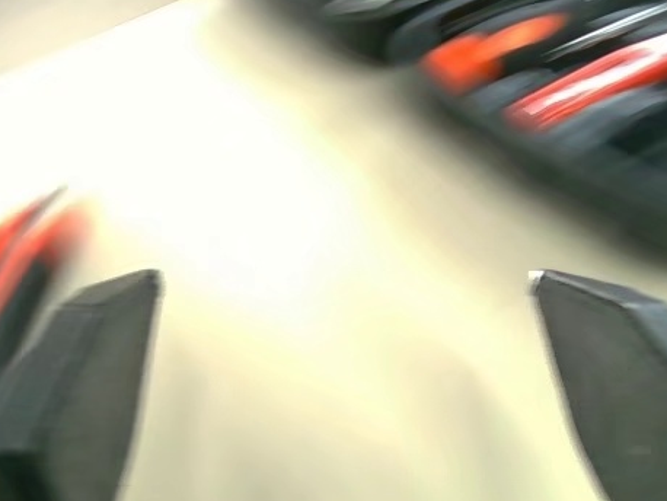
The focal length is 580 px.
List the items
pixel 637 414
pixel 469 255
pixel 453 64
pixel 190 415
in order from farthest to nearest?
pixel 453 64, pixel 469 255, pixel 190 415, pixel 637 414

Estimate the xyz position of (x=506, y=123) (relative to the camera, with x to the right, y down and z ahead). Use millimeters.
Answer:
(52, -39, 179)

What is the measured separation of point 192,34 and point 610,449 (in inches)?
9.07

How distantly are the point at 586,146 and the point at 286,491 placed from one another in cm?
12.4

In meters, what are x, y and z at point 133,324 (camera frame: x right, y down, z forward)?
(-0.032, 0.012, 0.090)

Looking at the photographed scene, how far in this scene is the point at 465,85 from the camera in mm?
191

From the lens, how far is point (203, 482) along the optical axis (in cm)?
11.9

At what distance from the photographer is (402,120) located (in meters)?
0.20

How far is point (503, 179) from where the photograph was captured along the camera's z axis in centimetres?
17.5

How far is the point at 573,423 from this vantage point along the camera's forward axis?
0.09 m

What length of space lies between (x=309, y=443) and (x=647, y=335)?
0.247ft

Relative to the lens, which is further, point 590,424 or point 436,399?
point 436,399

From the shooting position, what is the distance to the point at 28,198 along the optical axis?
7.24 inches

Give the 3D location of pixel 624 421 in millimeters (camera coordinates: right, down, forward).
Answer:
(39, 23, 78)

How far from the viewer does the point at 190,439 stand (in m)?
0.12

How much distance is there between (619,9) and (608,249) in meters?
0.11

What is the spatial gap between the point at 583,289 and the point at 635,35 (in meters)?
0.15

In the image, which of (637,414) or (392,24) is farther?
(392,24)

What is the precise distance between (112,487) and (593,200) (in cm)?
14.1

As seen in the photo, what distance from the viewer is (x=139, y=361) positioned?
9.3 centimetres

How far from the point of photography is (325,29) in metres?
0.23

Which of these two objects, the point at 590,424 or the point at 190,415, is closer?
the point at 590,424

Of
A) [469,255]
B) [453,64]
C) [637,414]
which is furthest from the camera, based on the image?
[453,64]
